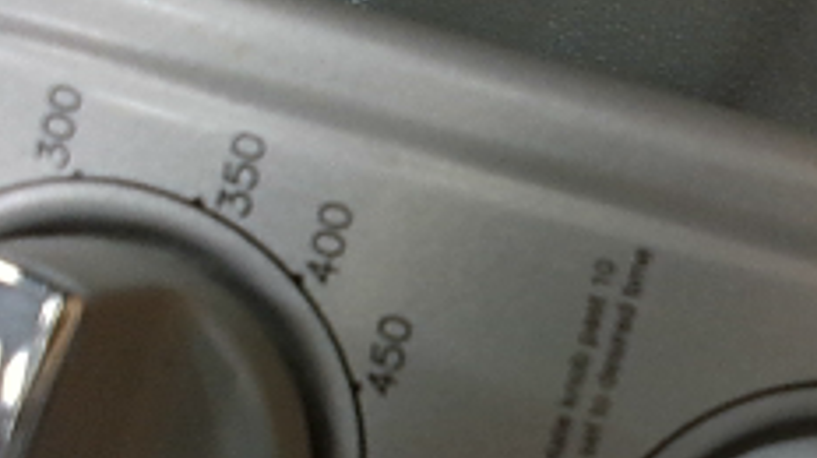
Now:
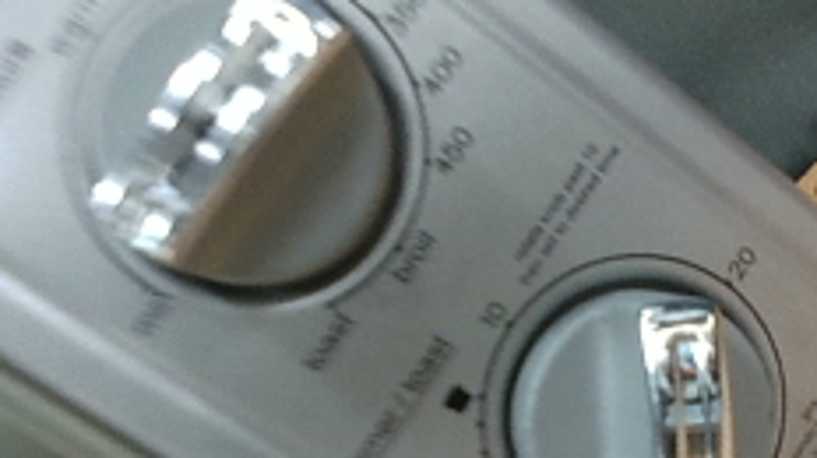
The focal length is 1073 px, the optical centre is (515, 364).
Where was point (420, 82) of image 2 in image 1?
[301, 272]
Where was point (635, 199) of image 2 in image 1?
[704, 317]
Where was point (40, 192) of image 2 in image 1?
out of view
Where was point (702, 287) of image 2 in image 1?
out of view
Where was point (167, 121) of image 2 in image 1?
out of view
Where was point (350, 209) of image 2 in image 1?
out of view
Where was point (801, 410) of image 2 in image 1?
out of view
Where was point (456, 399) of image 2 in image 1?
out of view
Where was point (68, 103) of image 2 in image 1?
out of view
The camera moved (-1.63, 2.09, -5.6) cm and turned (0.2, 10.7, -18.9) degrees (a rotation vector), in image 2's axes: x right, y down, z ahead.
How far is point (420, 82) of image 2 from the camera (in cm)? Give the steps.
Match in image 1: (301, 272)
Lens distortion: small
Corrected for the turn = (301, 272) rotated by (-0.2, -10.7, 18.9) degrees = (130, 169)
Shift in x = 130 - 420 = -290 px
Pixels from centre = 130 - 515 = -385 px
Depth = (focal length * move right - pixels from centre * move ahead) / shift = (1073 * (-1.63) - (-385) * (-5.6)) / (-290) = (-1748.99 - 2156) / (-290) = -3904.99 / (-290) = 13.5 cm
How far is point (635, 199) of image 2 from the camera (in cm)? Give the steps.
Match in image 1: (704, 317)
Lens distortion: small
Corrected for the turn = (704, 317) rotated by (-0.2, -10.7, 18.9) degrees = (510, 352)
Shift in y = 352 - 199 = 153 px
Pixels from centre = 352 - 364 = -12 px
Depth = (focal length * move down - pixels from centre * move ahead) / shift = (1073 * 2.09 - (-12) * (-5.6)) / 153 = (2242.57 - 67.2) / 153 = 2175.37 / 153 = 14.2 cm
